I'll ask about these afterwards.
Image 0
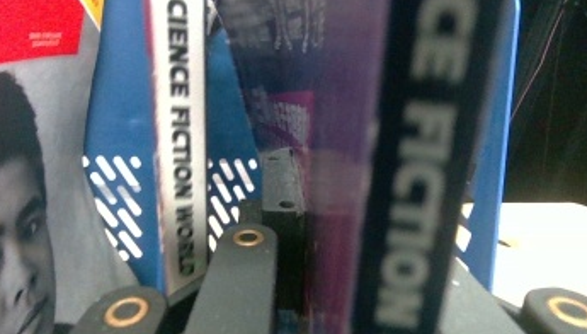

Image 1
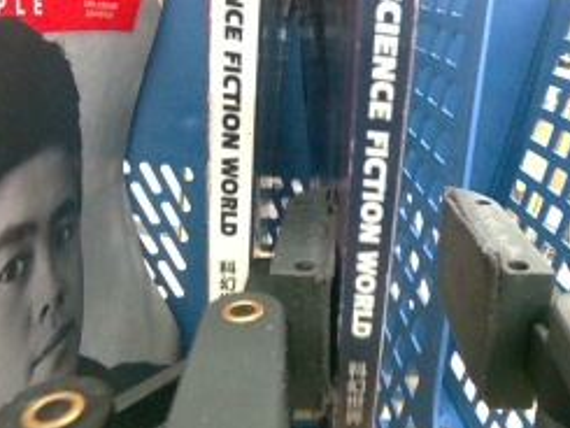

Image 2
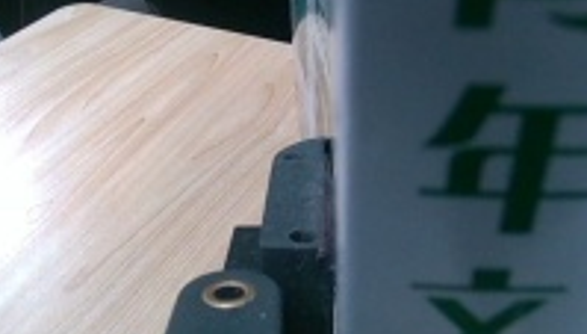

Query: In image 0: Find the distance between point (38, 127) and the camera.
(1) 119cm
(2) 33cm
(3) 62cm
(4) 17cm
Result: 4
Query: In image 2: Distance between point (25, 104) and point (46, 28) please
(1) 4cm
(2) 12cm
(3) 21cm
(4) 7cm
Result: 2
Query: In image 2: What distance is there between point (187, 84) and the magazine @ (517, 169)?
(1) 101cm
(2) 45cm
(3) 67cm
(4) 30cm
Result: 2
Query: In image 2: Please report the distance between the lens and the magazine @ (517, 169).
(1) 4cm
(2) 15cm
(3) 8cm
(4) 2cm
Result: 1
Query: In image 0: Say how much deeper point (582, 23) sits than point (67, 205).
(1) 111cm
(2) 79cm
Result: 1
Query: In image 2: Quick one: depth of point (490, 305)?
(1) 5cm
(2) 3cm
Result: 1
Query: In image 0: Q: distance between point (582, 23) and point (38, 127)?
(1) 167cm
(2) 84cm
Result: 1
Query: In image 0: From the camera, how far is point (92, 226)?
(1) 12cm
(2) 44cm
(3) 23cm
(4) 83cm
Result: 3
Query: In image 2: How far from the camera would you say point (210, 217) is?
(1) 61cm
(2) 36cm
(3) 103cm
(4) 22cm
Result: 2
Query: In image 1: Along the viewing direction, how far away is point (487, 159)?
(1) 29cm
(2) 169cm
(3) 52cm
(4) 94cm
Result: 1
